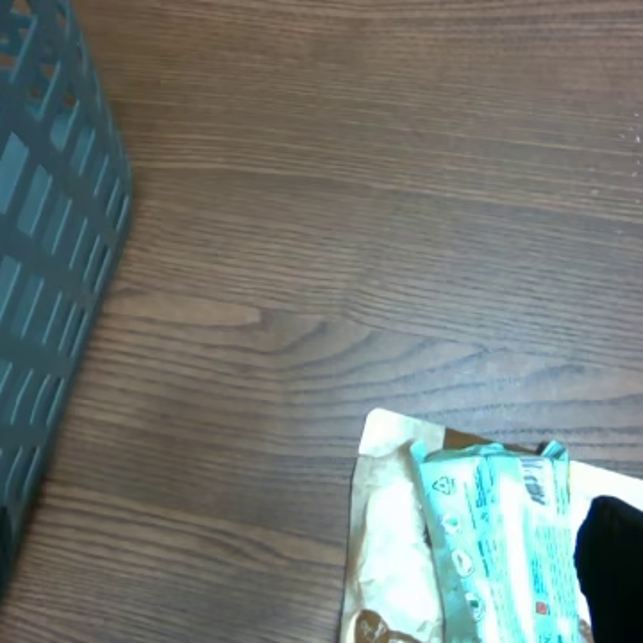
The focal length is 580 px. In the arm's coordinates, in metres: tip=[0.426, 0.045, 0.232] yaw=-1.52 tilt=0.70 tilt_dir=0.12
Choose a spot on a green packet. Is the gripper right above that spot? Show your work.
Green packet: pixel (495, 490)
Spot straight below the gripper: (300, 485)
Offset right in the image ≈ 0.097 m
Offset up in the image ≈ 0.000 m
Image right, in the arm's axes = (cos(yaw), sin(yaw)) = (cos(-1.52), sin(-1.52)) = (0.051, -0.999)
Image up, in the arm's axes = (-sin(yaw), cos(yaw)) = (0.999, 0.051)
Move = offset right × image right + offset up × image up = 0.097 × (0.051, -0.999) + 0.000 × (0.999, 0.051) = (0.005, -0.097) m
Target = tip + move = (0.426, 0.045) + (0.005, -0.097) = (0.431, -0.052) m
Distance to move = √(0.005² + (-0.097)²) = 0.097 m
Lined up (within 0.02 m)? 0.097 ≥ 0.02, so no
